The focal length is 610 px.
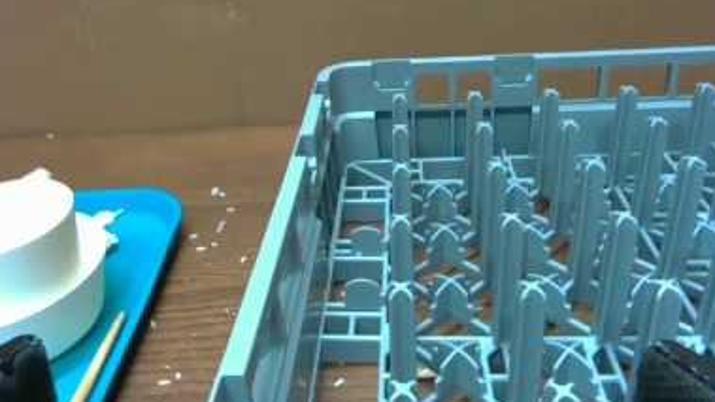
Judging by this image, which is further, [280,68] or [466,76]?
[280,68]

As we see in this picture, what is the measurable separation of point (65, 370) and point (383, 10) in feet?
1.344

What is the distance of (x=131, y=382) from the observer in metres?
0.344

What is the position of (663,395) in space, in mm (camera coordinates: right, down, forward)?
(44, 28, 91)

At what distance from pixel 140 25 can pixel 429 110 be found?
0.312 metres

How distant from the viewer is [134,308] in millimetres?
375

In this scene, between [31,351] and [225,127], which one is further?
[225,127]

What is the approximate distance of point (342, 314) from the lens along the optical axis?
0.368 meters

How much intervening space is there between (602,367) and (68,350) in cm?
29.6

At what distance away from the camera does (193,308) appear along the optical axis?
393mm

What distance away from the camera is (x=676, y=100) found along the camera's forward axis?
45.8cm

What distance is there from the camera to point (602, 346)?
0.323 m

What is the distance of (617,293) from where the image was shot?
30.5 cm

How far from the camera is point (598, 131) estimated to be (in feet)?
1.539

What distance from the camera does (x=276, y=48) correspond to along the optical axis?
0.602 metres

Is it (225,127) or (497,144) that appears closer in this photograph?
(497,144)

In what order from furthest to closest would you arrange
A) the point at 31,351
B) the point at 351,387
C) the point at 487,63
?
the point at 487,63, the point at 351,387, the point at 31,351

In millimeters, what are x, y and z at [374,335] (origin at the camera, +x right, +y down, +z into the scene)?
(9, 75, 355)

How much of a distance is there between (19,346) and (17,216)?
0.279 meters

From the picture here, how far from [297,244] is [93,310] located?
16.9cm

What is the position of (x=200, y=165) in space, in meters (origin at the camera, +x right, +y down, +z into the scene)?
(-0.147, -0.034, 0.569)

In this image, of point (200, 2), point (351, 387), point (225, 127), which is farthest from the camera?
point (225, 127)

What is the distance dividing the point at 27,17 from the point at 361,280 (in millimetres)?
460
